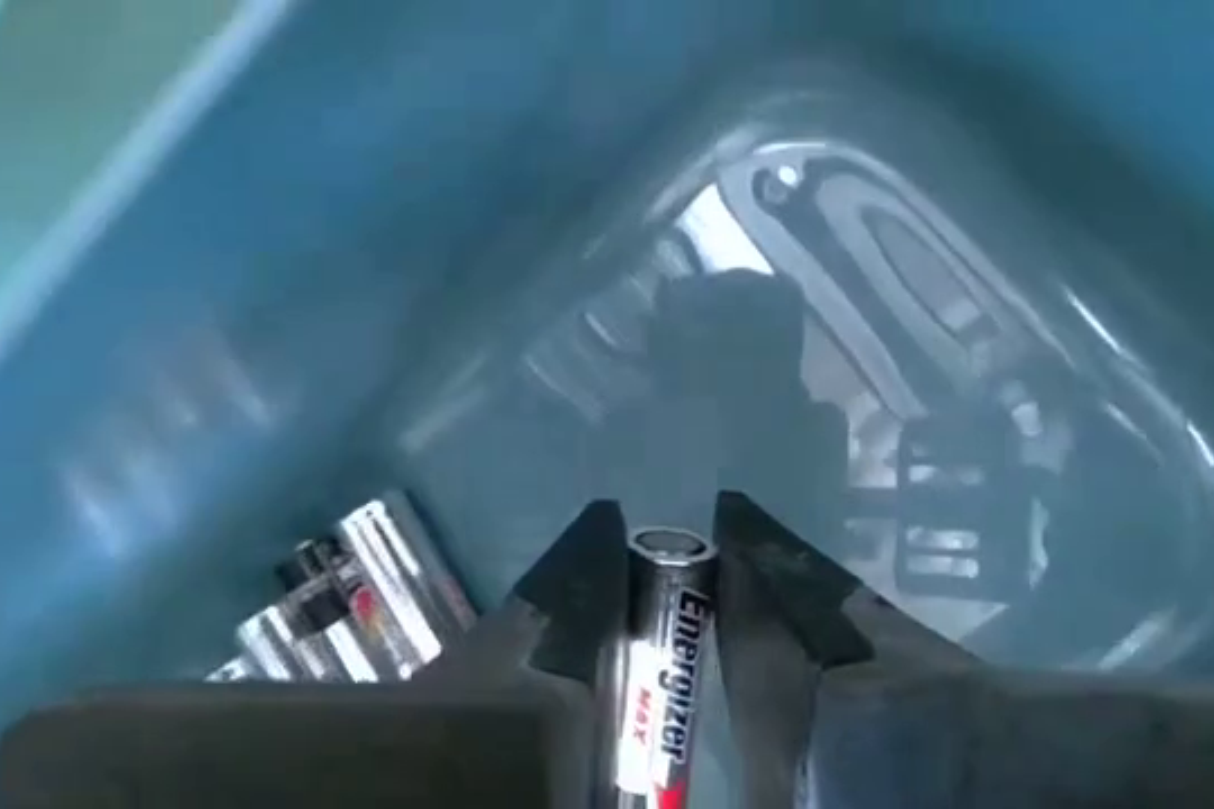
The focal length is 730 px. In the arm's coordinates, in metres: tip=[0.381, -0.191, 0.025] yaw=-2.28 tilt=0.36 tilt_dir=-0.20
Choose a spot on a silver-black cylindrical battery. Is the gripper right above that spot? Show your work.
Silver-black cylindrical battery: at (662, 655)
Going straight down, the gripper lands at: (651, 535)
Gap right in the picture ~ 0.003 m
Gap up in the picture ~ -0.010 m
Picture right, in the arm's axes = (cos(yaw), sin(yaw)) = (cos(-2.28), sin(-2.28)) = (-0.651, -0.759)
Picture up, in the arm's axes = (-sin(yaw), cos(yaw)) = (0.759, -0.651)
Move = gap right * picture right + gap up * picture up = 0.003 * (-0.651, -0.759) + (-0.010) * (0.759, -0.651) = (-0.010, 0.004) m
New position = tip + move = (0.381, -0.191) + (-0.010, 0.004) = (0.371, -0.187) m
Length of the move = sqrt((-0.010)**2 + 0.004**2) = 0.011 m
Lined up (within 0.02 m)? 0.011 < 0.02, so yes
